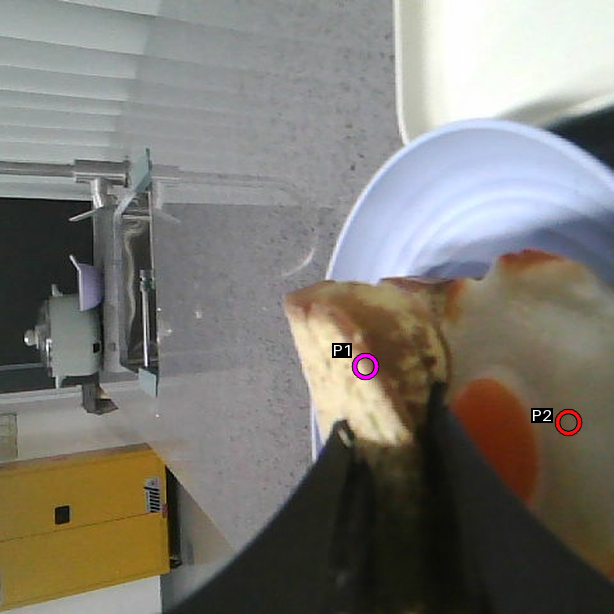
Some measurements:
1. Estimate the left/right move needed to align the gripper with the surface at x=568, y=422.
right: 3.1 cm
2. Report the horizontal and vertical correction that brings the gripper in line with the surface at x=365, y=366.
left: 0.5 cm, then up: 2.7 cm
